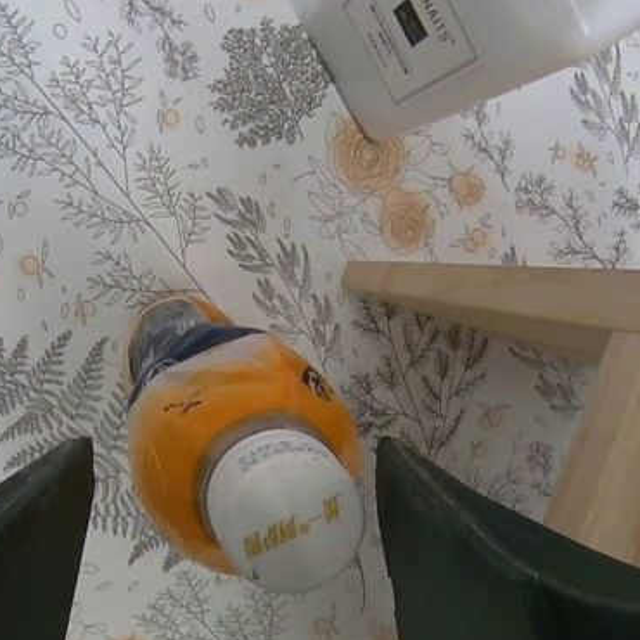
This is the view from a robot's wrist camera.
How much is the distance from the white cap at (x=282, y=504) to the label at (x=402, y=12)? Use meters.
0.200 meters
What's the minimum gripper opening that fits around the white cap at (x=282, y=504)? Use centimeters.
2.9 centimeters
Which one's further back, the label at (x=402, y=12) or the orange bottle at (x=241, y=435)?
the label
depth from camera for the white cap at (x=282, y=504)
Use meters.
0.131 meters
